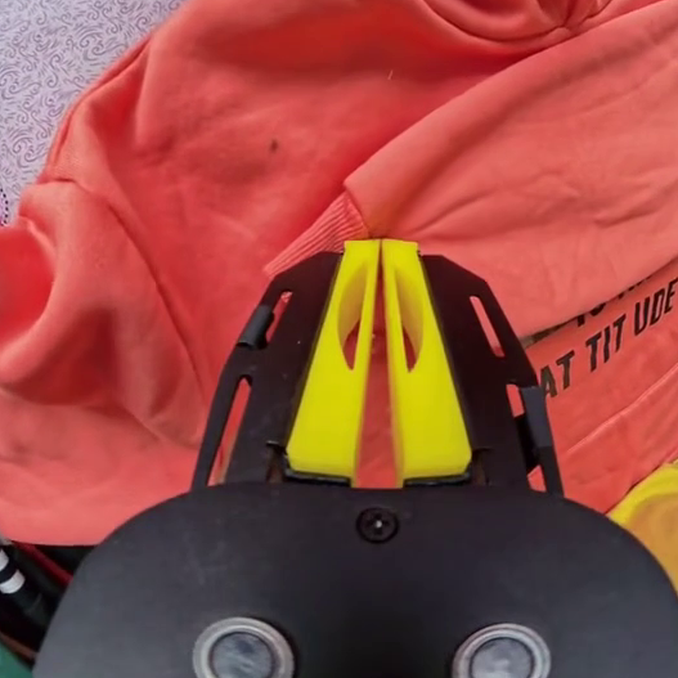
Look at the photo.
Which has the larger distance to the camera, the point at (548, 305) or the orange long sleeve hoodie located at (465, 88)? Looks like the point at (548, 305).
I'd like to know the distance between the orange long sleeve hoodie located at (465, 88) and the point at (535, 242). No need to be exact. Looks like 88 millimeters.
Check whether the distance from the camera to the point at (631, 215) is below 70 millimeters. Answer yes or no. No.
Give me the depth of the point at (227, 116). No need to be exact. 122 millimeters from the camera.
How far is it from the point at (323, 140) over to the point at (548, 305)? No need to be exact. The distance is about 149 millimeters.
depth of the point at (535, 242)
No need to be exact. 168 millimeters or so.
How far away from the viewer does the point at (320, 14) sit? No need to be exact. Close to 100 millimeters.
Can you tell if the point at (323, 140) is more than 80 millimeters away from the camera? Answer yes or no. Yes.
